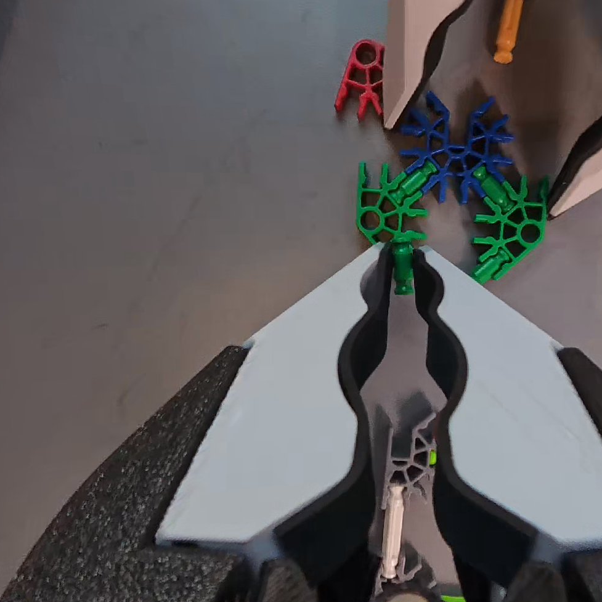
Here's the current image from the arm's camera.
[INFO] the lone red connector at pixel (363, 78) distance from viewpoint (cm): 16.4
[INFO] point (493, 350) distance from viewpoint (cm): 9.0
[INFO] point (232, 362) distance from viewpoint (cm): 9.8
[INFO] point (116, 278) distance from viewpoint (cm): 18.4
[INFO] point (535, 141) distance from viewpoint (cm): 15.6
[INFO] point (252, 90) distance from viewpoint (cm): 17.2
